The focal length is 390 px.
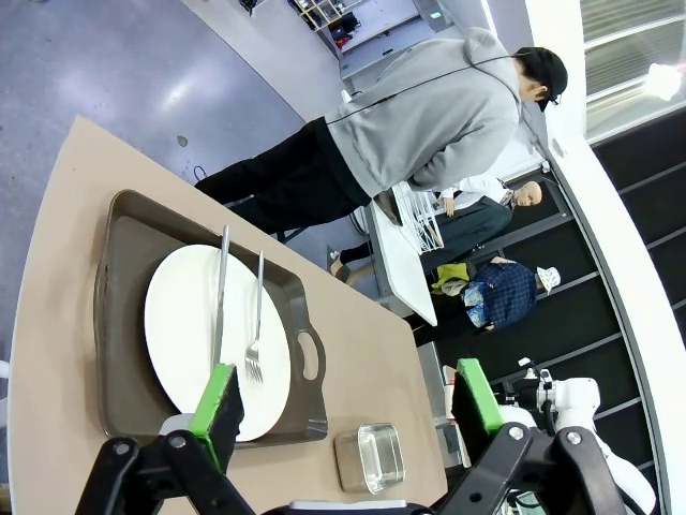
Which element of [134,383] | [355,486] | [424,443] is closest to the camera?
[134,383]

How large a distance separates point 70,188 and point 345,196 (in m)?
0.89

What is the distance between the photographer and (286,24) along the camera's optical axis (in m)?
4.02

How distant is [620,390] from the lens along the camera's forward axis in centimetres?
324.4

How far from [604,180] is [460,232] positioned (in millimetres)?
2887

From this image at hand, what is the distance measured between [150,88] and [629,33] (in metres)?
4.32

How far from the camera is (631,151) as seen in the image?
372.8 cm

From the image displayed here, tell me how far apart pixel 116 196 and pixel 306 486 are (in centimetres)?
47.4

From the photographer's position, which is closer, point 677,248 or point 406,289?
point 406,289

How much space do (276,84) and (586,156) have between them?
12.242 feet

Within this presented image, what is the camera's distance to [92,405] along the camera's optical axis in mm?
293

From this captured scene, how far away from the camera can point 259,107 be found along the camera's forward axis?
2.73m

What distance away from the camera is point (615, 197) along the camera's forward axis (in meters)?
3.73

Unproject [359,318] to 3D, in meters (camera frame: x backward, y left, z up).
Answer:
(-0.935, -0.042, -0.132)

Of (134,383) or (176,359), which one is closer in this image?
(134,383)

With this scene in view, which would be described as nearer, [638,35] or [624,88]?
[638,35]

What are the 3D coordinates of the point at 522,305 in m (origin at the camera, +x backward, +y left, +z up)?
(-3.091, -1.549, -0.360)

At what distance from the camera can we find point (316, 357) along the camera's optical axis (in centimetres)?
69.8

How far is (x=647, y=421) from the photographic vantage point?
9.645 ft

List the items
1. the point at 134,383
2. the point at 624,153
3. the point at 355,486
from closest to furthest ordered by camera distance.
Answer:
the point at 134,383, the point at 355,486, the point at 624,153

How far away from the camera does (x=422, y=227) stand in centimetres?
195.3

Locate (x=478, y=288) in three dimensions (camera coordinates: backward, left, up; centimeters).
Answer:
(-305.6, -111.7, -20.3)

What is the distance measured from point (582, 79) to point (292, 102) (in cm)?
297.6
